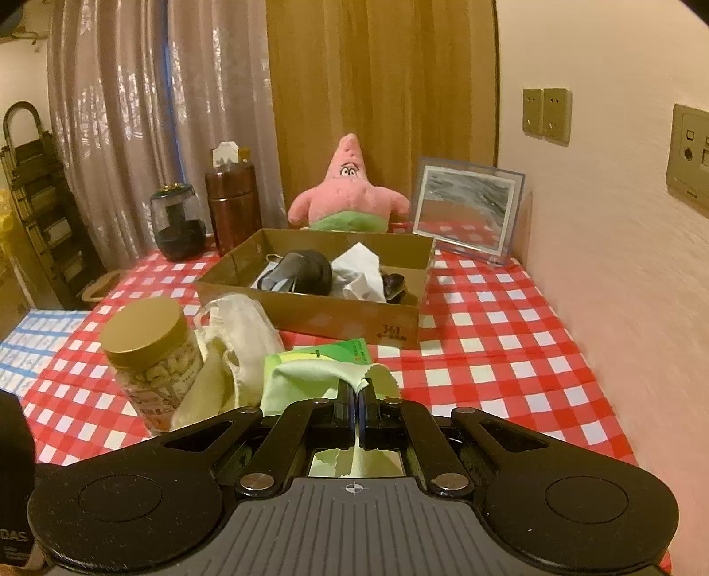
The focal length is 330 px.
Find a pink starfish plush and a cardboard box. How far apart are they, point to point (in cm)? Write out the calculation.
Pink starfish plush: at (345, 203), depth: about 59.3 cm
Cardboard box: at (387, 324), depth: about 39.7 cm
Offset in the image plane: about 22.1 cm
Depth offset = 59.3 - 39.7 = 19.6 cm
Total distance = sqrt(offset in the image plane^2 + depth offset^2) = sqrt(22.1^2 + 19.6^2) = 29.5 cm
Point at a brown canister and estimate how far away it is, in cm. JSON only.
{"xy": [232, 191], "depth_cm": 59.5}
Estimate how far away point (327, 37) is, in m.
0.528
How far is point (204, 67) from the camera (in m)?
1.194
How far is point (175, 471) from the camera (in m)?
0.054
